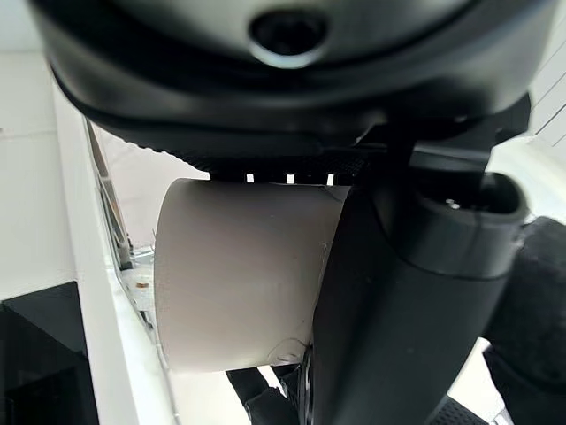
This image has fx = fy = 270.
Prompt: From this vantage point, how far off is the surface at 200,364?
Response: In camera coordinates, the surface at 200,364 has a depth of 9.1 cm.

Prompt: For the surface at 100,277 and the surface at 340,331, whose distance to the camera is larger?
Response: Of the two, the surface at 100,277 and the surface at 340,331, the farther is the surface at 100,277.

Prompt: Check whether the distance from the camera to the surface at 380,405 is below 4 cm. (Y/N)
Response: N

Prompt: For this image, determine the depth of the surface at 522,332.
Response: By my estimate, the surface at 522,332 is 7.4 cm from the camera.

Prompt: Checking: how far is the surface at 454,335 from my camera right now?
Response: The distance between the lens and the surface at 454,335 is 6.8 cm.

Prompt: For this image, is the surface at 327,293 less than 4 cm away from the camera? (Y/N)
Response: N

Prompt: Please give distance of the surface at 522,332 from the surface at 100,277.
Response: The distance from the surface at 522,332 to the surface at 100,277 is 50.7 cm.

